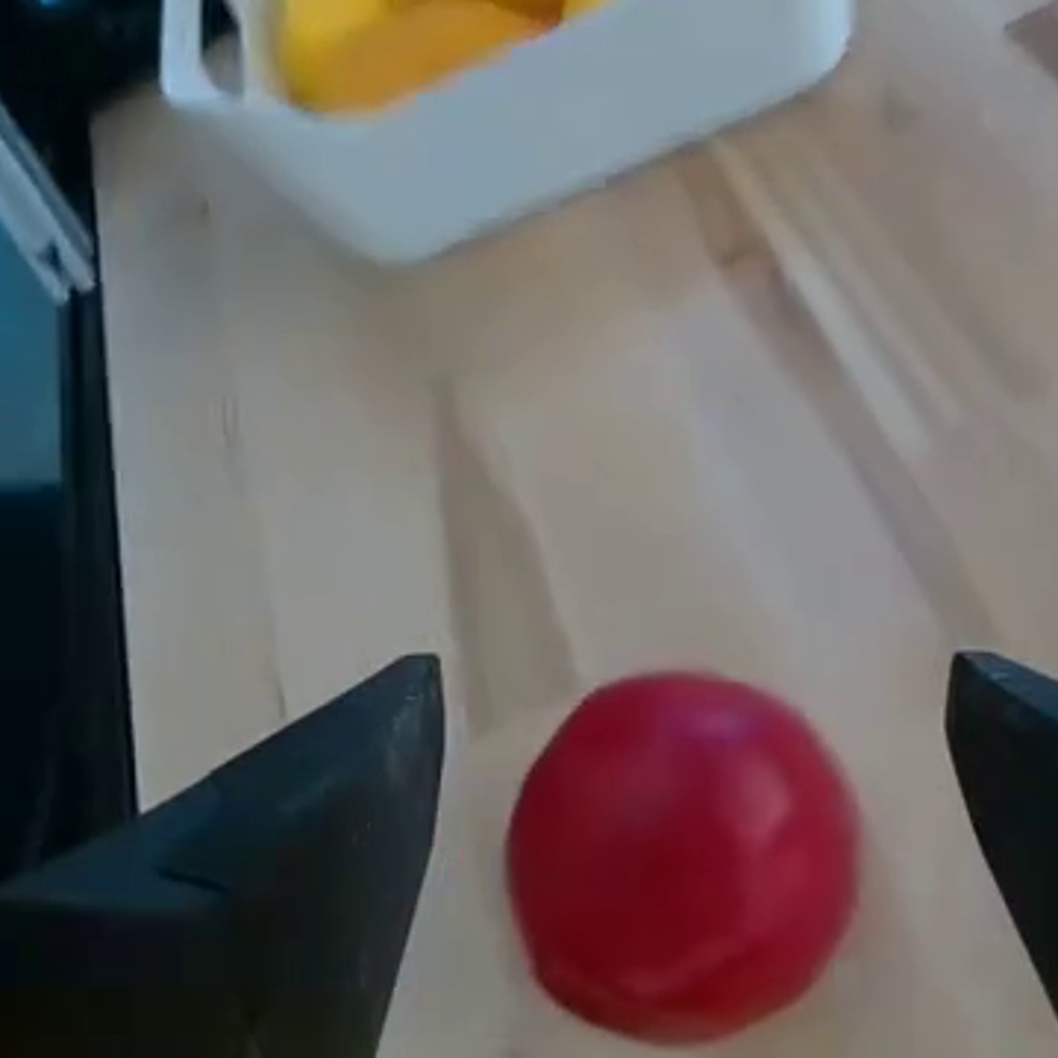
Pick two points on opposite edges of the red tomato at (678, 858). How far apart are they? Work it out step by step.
Real span ≈ 6.2 cm
Edges: (509, 858), (856, 858)
Span in the image = 856 - 509 = 347 px
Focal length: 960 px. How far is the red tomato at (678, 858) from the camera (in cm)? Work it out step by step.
Distance = focal length × real span / span in the image = 960 × 6.2 / 347 = 17.2 cm
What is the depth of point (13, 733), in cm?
29.0
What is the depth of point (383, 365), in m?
0.302
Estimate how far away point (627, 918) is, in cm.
15.5
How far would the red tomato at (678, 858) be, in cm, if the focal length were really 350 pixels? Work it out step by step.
Distance = focal length × real span / span in the image = 350 × 6.2 / 347 = 6.3 cm
